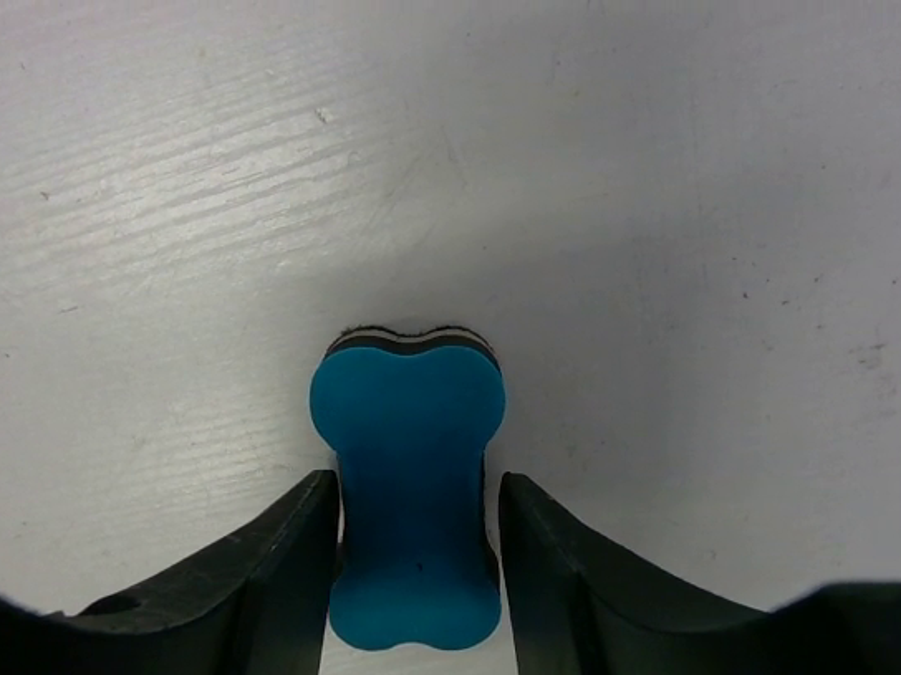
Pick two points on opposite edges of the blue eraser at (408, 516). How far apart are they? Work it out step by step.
Real span ≈ 6.7 cm
Opposite edges: (408, 336), (408, 642)
Span in pixels = 642 - 336 = 306 px
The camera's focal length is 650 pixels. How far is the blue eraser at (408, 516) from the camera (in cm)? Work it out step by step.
Depth = focal length · real span / span in pixels = 650 · 6.7 / 306 = 14.2 cm
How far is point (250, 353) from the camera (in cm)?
14.3
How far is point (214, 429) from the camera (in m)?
0.149
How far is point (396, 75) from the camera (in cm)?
12.5
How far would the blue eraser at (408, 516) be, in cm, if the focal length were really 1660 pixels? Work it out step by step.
Depth = focal length · real span / span in pixels = 1660 · 6.7 / 306 = 36.3 cm
